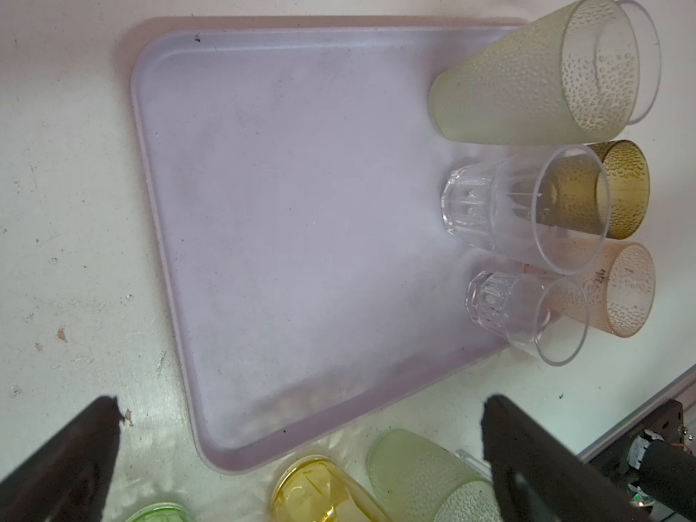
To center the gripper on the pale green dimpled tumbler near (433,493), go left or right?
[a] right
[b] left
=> [a] right
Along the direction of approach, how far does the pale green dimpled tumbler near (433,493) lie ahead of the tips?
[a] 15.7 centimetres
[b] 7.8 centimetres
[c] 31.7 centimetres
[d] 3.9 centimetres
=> [b] 7.8 centimetres
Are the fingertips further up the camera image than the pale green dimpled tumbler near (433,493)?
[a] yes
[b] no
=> [a] yes
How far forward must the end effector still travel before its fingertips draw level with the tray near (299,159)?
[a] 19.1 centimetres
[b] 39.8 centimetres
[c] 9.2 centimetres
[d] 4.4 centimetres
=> [a] 19.1 centimetres
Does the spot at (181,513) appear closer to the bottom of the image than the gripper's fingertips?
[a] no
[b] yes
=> [b] yes
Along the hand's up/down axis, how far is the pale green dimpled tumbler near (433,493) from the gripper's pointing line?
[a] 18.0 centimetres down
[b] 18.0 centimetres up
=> [a] 18.0 centimetres down
